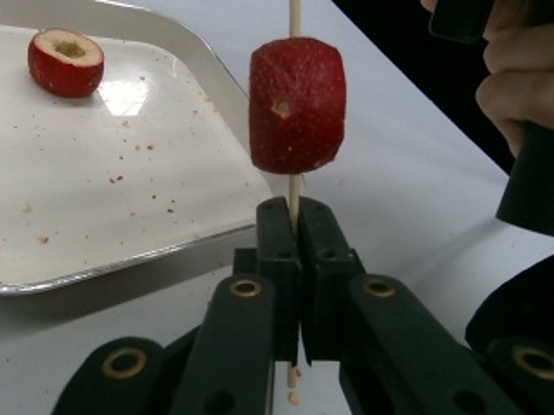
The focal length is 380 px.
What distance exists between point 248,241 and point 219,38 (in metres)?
0.180

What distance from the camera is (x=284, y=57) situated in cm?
7.4

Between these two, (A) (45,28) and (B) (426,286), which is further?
(B) (426,286)

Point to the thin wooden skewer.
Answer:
[293,194]

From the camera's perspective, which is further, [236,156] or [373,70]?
[373,70]

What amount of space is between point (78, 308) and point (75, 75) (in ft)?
0.312

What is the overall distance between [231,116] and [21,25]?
110 mm

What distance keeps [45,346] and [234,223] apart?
0.085 metres

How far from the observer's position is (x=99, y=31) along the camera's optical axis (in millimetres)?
194

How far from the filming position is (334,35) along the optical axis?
43.8 cm

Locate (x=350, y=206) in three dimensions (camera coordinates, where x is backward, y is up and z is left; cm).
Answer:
(-22.7, 0.1, -4.3)

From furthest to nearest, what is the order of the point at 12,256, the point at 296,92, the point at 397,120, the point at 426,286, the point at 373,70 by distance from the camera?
the point at 373,70 → the point at 397,120 → the point at 426,286 → the point at 12,256 → the point at 296,92

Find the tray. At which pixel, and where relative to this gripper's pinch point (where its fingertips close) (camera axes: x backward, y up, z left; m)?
[56, 280], offset (0.018, -0.013, 0.061)

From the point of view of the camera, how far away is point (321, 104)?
2.94 inches

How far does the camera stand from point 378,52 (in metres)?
0.490

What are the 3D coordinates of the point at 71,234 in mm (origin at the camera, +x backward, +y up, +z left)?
(-121, -9, 69)

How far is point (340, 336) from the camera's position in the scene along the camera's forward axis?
76 mm

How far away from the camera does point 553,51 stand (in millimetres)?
119

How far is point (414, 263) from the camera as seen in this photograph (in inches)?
8.80
